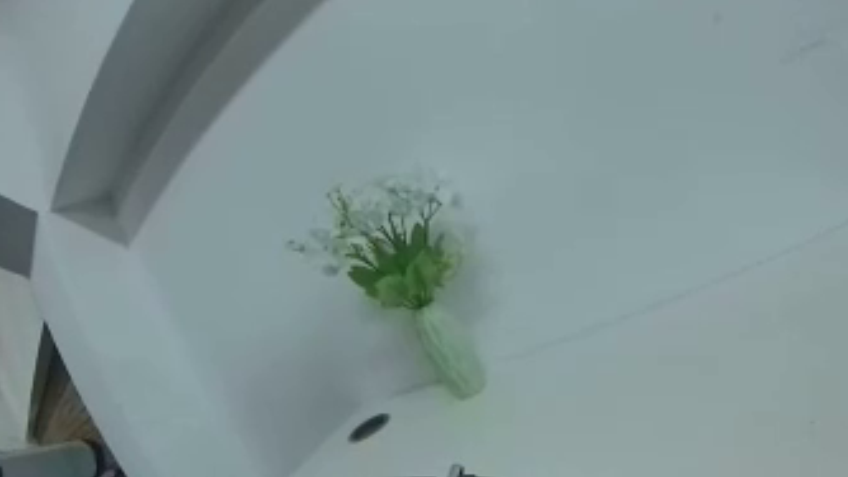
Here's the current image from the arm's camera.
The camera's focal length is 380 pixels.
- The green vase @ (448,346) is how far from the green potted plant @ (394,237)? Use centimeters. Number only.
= 15
